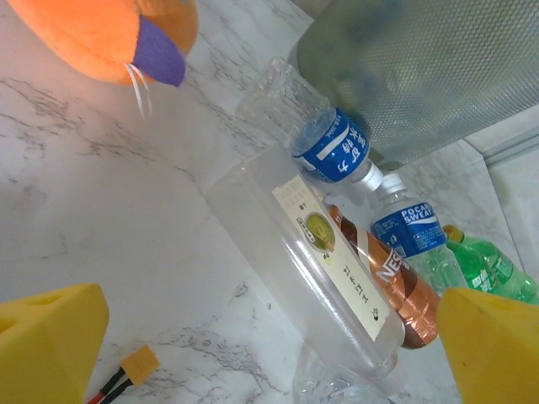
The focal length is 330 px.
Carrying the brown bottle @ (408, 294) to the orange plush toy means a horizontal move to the left in the frame.
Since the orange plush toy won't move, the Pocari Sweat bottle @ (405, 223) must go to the left in the image to meet it.
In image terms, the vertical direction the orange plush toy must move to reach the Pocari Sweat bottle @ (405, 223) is down.
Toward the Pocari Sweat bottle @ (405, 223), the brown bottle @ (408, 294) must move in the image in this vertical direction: up.
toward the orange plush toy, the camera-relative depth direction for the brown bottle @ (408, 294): closer
